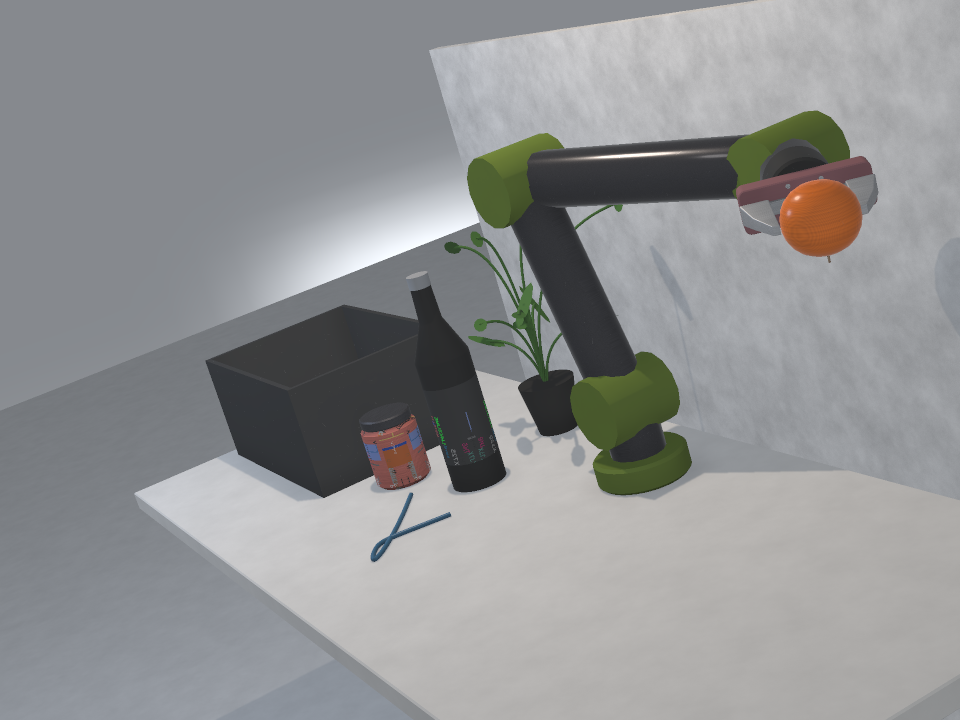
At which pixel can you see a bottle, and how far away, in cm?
(453, 395), 204.1 cm

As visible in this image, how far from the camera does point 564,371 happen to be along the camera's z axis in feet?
7.293

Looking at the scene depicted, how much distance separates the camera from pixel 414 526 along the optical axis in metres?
2.003

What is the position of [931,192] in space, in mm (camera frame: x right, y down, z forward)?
(507, -188, 1725)

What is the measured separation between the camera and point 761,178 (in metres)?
1.678

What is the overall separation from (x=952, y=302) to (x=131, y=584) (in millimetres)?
2748

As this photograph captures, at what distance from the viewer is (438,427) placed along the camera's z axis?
6.789ft

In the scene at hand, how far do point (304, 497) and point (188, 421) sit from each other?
3243mm

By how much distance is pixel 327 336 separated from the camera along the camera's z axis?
2.606 metres

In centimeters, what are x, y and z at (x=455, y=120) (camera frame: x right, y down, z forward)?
(-4.3, -42.1, 270.1)

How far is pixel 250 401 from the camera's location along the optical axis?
2.375m

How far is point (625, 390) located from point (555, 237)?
8.17 inches

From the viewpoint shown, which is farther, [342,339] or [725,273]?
[342,339]

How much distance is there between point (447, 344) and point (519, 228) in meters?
0.209

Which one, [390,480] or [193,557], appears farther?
[193,557]

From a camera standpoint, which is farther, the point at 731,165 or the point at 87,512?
the point at 87,512

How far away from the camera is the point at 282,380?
8.453ft

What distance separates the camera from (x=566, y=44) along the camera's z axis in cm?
228.2
